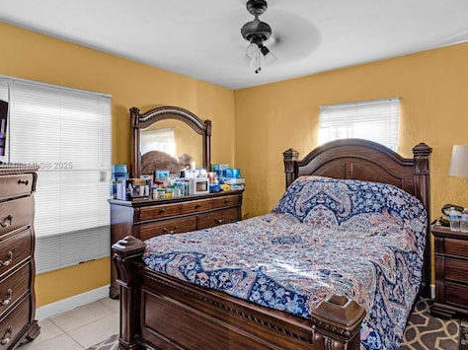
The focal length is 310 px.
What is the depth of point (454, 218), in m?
2.650
